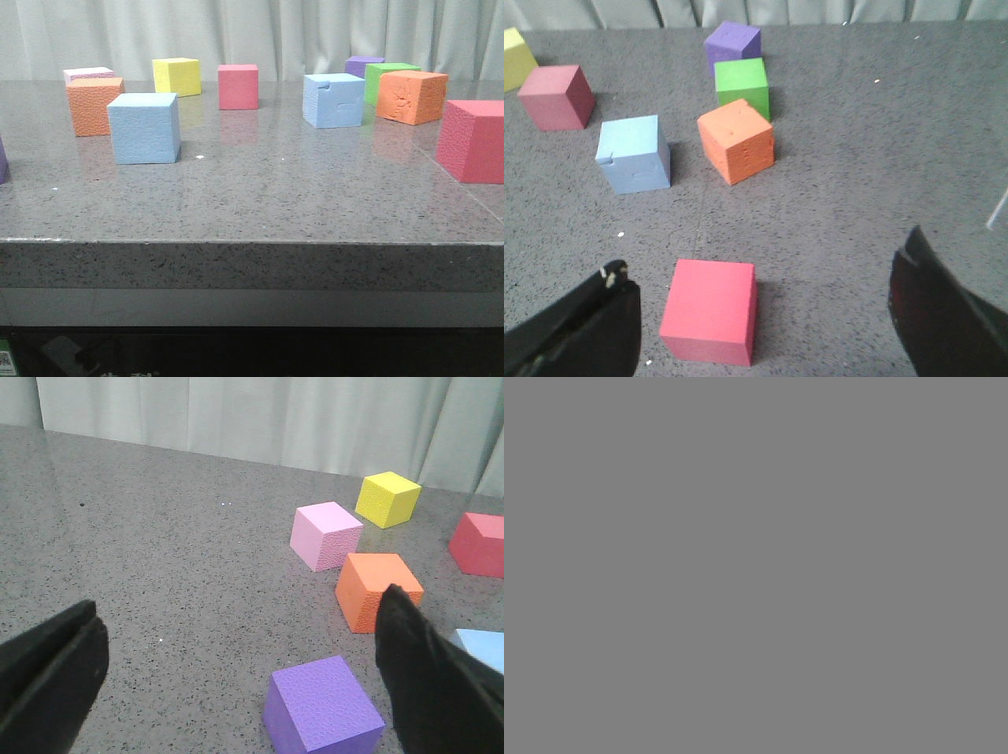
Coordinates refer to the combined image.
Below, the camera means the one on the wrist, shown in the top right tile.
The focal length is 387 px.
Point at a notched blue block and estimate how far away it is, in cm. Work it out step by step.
Location: (632, 152)
Endpoints: (595, 160), (669, 150)
Span in the image = sqrt((669 - 595)^2 + (160 - 150)^2) = 75 px
Physical span ≈ 8.5 cm
Depth = focal length * physical span / span in the image = 387 * 8.5 / 75 = 43.9 cm
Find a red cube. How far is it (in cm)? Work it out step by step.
Location: (710, 309)
Endpoints: (704, 361), (714, 262)
Span in the image = sqrt((714 - 704)^2 + (361 - 262)^2) = 100 px
Physical span ≈ 8.0 cm
Depth = focal length * physical span / span in the image = 387 * 8.0 / 100 = 31.0 cm
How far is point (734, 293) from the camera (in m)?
0.293
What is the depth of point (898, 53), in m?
0.592
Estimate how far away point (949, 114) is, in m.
0.497
